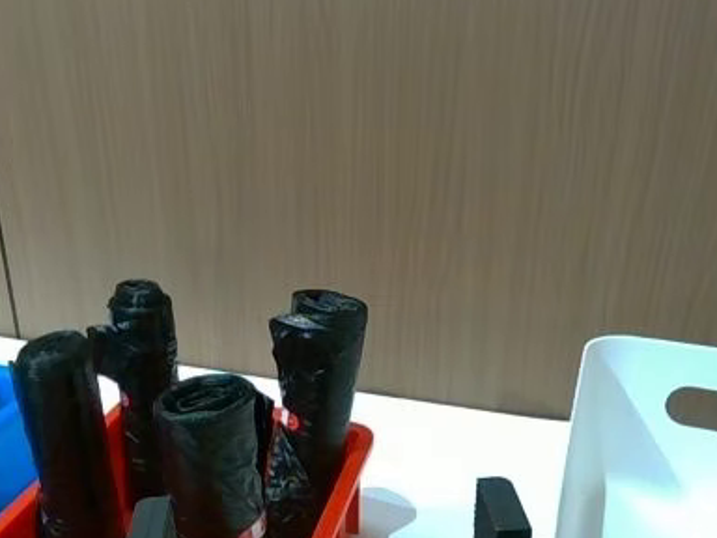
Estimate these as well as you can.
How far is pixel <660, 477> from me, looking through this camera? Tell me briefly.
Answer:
The estimated depth of pixel <660, 477> from the camera is 51.5 cm.
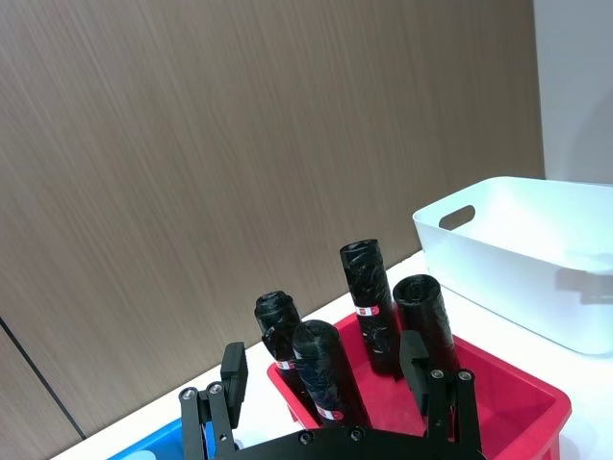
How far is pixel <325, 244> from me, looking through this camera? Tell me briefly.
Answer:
The estimated depth of pixel <325, 244> from the camera is 62.4 cm.
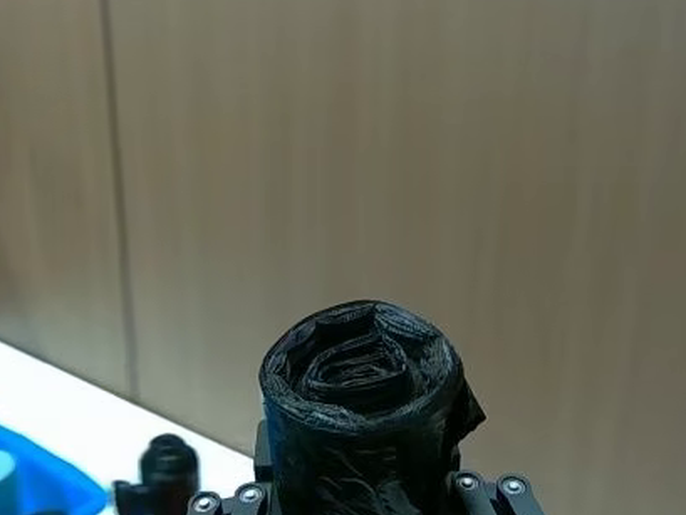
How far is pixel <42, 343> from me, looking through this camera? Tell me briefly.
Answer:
The estimated depth of pixel <42, 343> from the camera is 80.2 cm.
